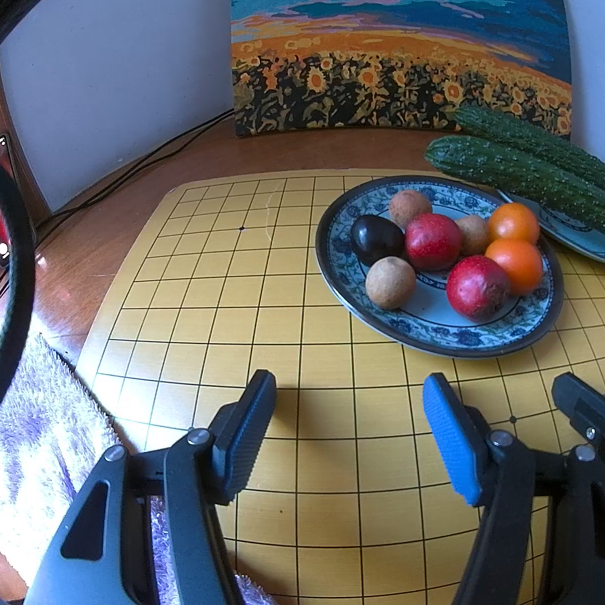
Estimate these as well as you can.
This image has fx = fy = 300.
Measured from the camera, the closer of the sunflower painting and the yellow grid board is the yellow grid board.
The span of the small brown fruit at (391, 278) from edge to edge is 22 mm.
